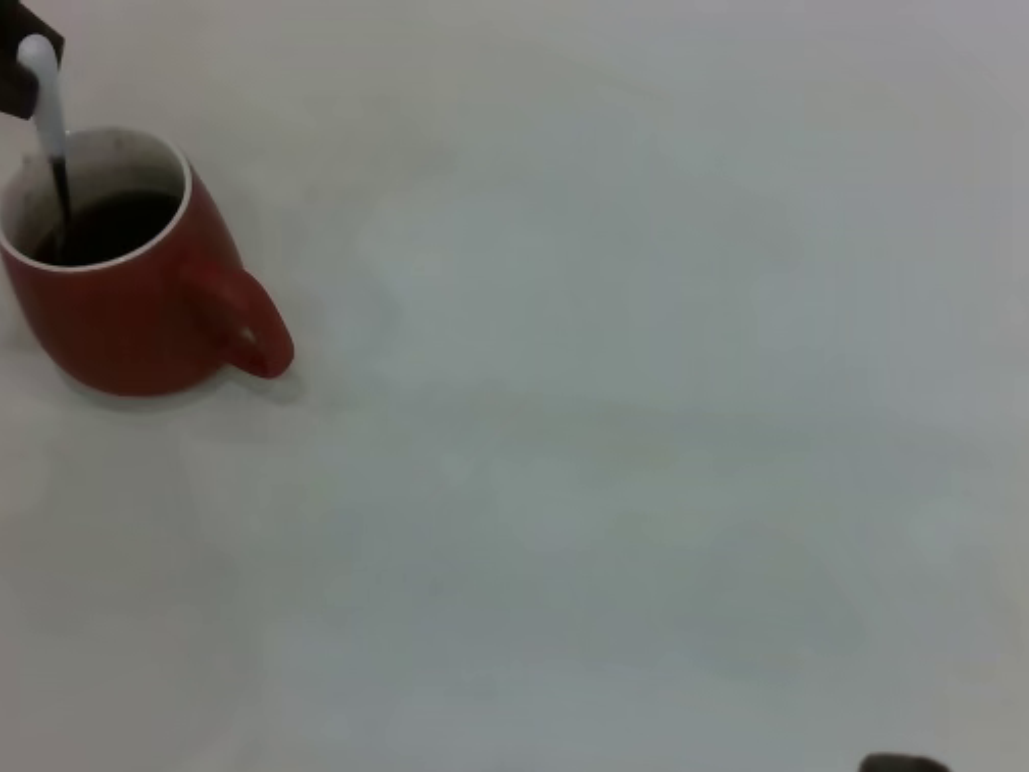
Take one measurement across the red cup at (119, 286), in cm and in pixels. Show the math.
Real size ≈ 9.5 cm
Endpoints: (36, 336), (224, 225)
Apparent size = √((224 - 36)² + (336 - 225)²) = 218 px
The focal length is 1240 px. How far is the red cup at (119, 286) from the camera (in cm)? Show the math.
Depth = focal length × real size / apparent size = 1240 × 9.5 / 218 = 54.0 cm
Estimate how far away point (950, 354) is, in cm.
59.7
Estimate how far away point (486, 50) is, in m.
0.692
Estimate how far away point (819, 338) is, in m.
0.601
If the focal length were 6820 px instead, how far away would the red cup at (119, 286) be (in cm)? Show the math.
Depth = focal length × real size / apparent size = 6820 × 9.5 / 218 = 297.2 cm
